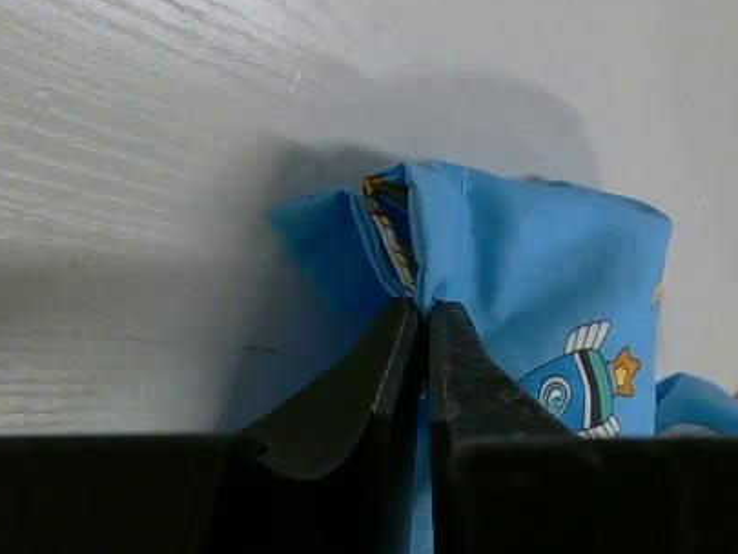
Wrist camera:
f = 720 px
In this picture, how far from the camera is the spot at pixel (x=638, y=41) (cm)?
Estimated at 24.1 centimetres.

ok so the spot at pixel (x=292, y=452) and the spot at pixel (x=110, y=55), which one is further away from the camera in this shot
That would be the spot at pixel (x=110, y=55).

Estimate the camera's range to the spot at pixel (x=729, y=208). (in cm)
Close to 38.9 centimetres.

what's the real distance the spot at pixel (x=600, y=266) to the spot at pixel (x=110, y=55)
(in cm)
Roughly 12.3 centimetres in a straight line.

Figure out whether the spot at pixel (x=600, y=266) or the spot at pixel (x=297, y=124) is nearer the camera.
The spot at pixel (x=297, y=124).

What's the depth to the spot at pixel (x=737, y=250) (cm)?
Roughly 43.3 centimetres.

